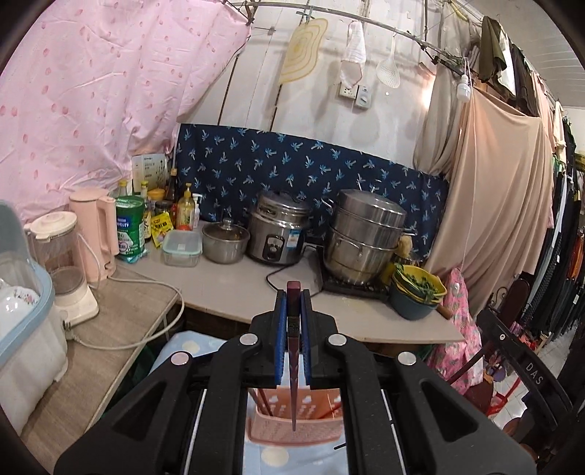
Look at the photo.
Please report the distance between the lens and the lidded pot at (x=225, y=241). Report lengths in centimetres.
Around 78.3 centimetres.
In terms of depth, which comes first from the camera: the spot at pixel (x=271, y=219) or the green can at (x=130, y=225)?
The green can at (x=130, y=225).
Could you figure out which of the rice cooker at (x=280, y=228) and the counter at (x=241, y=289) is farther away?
The rice cooker.
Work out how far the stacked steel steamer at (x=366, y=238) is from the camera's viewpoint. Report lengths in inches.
Around 29.3 inches.
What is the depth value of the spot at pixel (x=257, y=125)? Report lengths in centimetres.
Around 105.5 centimetres.
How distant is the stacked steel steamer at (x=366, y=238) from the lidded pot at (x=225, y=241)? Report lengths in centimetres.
Around 49.5 centimetres.
